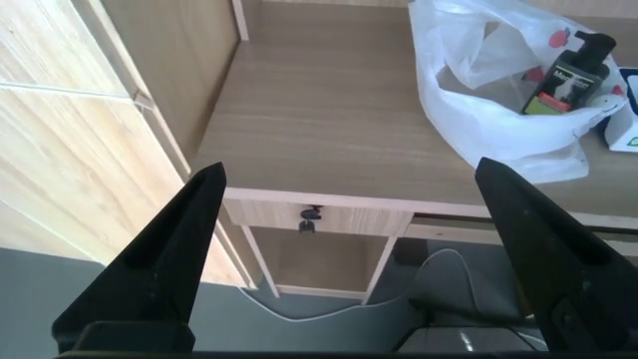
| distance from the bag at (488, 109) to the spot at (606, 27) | 540 millimetres |
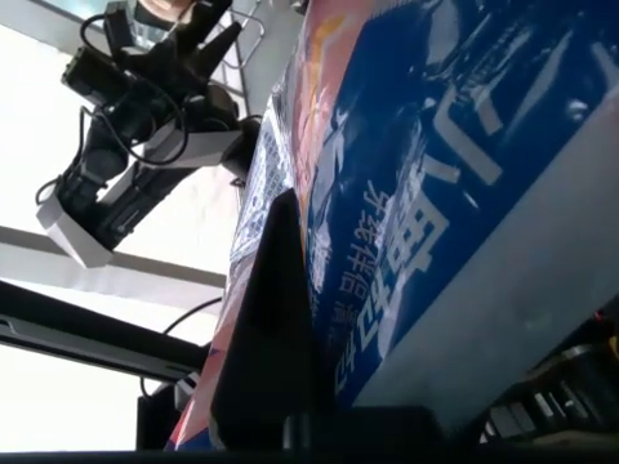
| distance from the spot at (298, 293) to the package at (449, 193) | 40 millimetres |
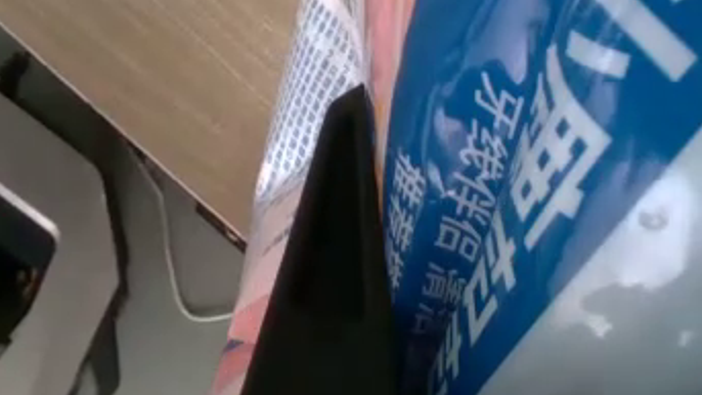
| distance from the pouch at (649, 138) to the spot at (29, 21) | 371 millimetres |
